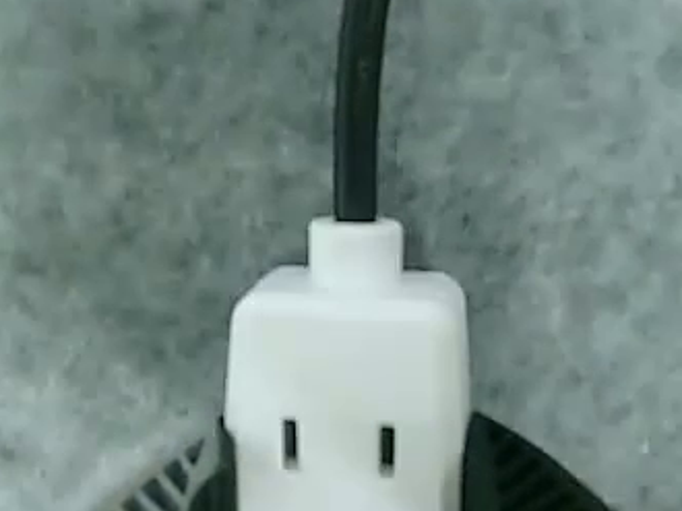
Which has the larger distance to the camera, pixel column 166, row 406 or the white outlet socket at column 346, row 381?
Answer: Pixel column 166, row 406.
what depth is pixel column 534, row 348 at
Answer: 12.7 centimeters.
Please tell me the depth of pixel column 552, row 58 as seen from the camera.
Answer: 11.9 centimeters.
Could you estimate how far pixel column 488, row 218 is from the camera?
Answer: 12.4 centimeters.
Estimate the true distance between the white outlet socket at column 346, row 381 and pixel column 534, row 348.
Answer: 3.2 centimeters.
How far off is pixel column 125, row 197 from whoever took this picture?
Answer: 12.7 centimeters.
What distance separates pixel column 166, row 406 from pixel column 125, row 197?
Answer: 3.0 centimeters.
